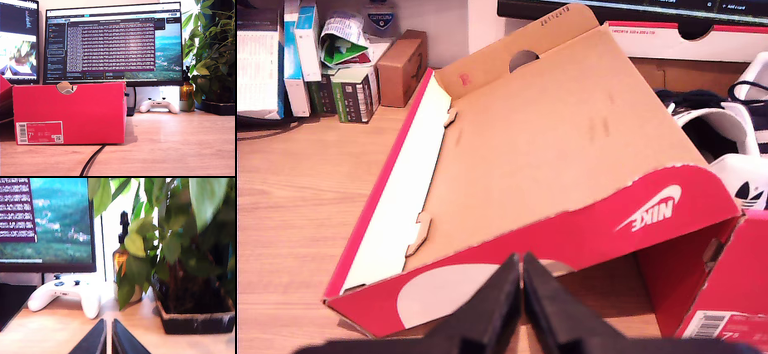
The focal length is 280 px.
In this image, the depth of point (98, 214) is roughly 48 cm.
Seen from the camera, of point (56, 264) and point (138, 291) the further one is point (138, 291).
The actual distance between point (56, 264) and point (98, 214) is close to 12 cm.
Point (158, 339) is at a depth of 48 cm.
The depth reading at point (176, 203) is 42 cm.
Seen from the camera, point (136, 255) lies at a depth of 46 cm.
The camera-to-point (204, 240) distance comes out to 45 cm.
